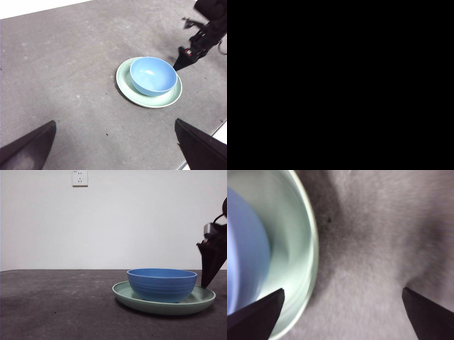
Q: Which way is the bowl at (241, 251) from the gripper, left or right?
A: left
